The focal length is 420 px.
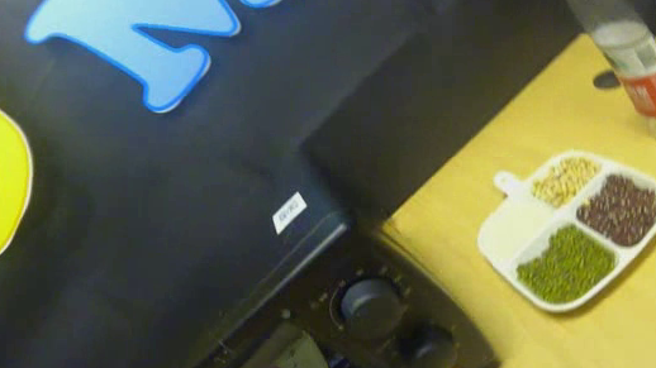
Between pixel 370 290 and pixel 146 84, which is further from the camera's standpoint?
pixel 146 84

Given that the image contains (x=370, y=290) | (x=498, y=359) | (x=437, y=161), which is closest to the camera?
(x=370, y=290)

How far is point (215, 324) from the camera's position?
9.48 inches

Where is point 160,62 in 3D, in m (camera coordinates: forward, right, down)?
(0.455, -0.193, -0.183)

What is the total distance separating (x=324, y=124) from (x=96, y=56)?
30.7cm

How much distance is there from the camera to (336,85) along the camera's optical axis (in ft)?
1.66

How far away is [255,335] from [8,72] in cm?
51.5

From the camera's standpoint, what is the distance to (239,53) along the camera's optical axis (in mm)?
467

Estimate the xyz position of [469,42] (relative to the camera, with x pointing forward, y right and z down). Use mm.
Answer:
(512, 195, -235)

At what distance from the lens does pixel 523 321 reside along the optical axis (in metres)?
0.29

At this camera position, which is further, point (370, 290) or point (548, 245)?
point (548, 245)

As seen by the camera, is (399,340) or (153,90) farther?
(153,90)

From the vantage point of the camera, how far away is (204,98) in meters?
0.48

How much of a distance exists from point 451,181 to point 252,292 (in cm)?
37.4

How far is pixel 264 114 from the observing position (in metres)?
0.51

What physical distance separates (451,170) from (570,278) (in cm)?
29.8

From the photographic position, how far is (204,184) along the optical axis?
0.53 m

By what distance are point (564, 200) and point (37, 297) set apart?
76.9 cm

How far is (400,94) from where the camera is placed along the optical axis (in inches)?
20.56

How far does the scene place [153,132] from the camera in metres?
0.49

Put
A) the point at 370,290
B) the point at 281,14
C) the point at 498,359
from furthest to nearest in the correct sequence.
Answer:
the point at 281,14 > the point at 498,359 > the point at 370,290

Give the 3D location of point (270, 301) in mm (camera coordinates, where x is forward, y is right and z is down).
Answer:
(218, -32, 75)

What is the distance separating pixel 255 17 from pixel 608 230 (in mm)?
437
